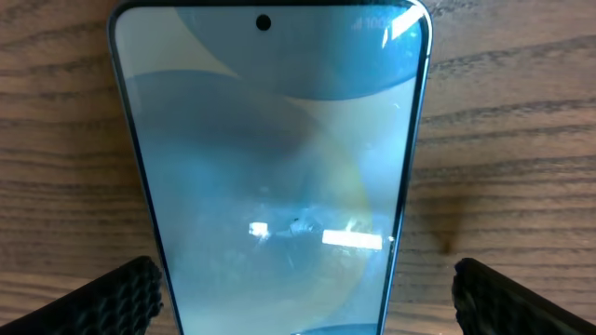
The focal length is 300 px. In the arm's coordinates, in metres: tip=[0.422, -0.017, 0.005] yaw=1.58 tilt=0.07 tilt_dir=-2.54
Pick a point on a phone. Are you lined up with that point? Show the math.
Phone: pixel (272, 87)
Where the gripper would land: (295, 274)
Offset right in the picture ≈ -0.006 m
Offset up in the picture ≈ 0.058 m
Picture right, in the arm's axes = (cos(yaw), sin(yaw)) = (cos(1.58), sin(1.58)) = (-0.009, 1.000)
Picture up, in the arm's axes = (-sin(yaw), cos(yaw)) = (-1.000, -0.009)
Move = offset right × picture right + offset up × picture up = -0.006 × (-0.009, 1.000) + 0.058 × (-1.000, -0.009) = (-0.058, -0.007) m
New position = tip + move = (0.422, -0.017) + (-0.058, -0.007) = (0.364, -0.024) m
Length of the move = √((-0.058)² + (-0.007)²) = 0.058 m
Lined up (within 0.02 m)? 0.058 ≥ 0.02, so no
